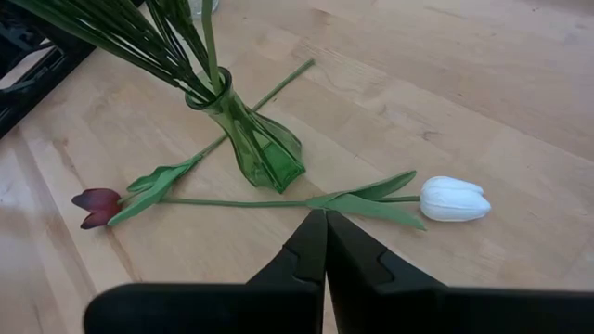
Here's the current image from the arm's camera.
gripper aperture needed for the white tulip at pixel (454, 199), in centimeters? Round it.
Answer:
~3 centimeters.
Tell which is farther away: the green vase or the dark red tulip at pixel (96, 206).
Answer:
The dark red tulip.
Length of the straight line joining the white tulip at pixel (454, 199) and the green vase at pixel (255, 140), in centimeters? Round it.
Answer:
~16 centimeters.
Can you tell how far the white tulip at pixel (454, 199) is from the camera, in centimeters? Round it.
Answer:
~22 centimeters.
